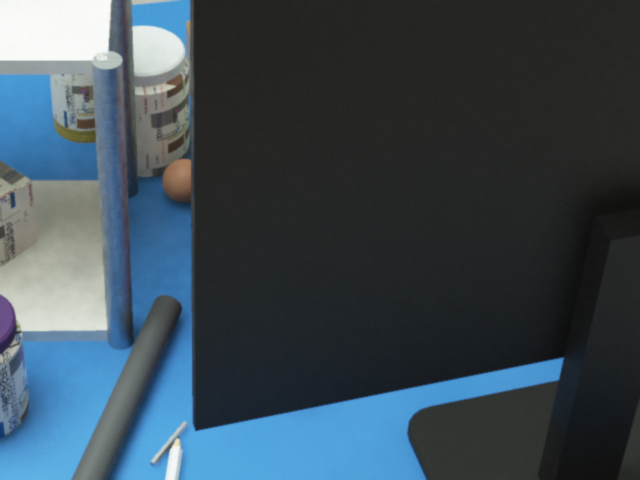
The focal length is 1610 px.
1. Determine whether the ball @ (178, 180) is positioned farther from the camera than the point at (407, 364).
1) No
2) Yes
2
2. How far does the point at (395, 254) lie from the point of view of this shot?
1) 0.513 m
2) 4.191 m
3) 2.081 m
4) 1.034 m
4
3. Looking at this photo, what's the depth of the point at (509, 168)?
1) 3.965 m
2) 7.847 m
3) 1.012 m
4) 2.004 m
3
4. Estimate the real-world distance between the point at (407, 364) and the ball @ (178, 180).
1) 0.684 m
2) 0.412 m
2
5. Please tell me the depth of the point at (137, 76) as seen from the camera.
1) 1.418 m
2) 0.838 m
1
